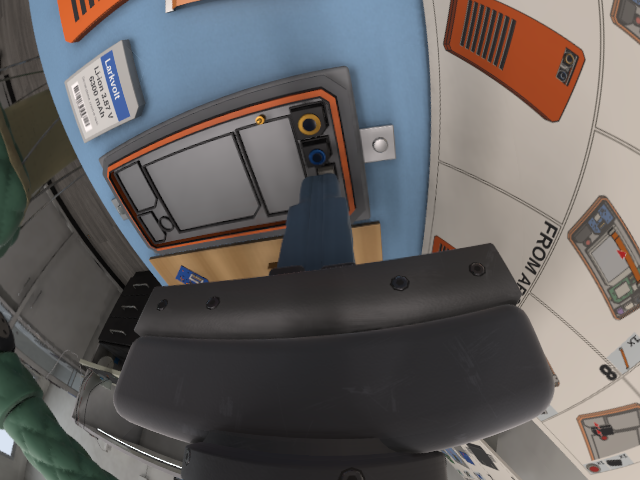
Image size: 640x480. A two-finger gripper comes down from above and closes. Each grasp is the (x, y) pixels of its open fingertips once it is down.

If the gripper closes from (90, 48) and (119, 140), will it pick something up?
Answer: Yes

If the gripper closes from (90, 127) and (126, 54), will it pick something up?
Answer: No

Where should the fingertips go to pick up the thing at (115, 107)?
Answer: [[93, 49], [121, 136]]

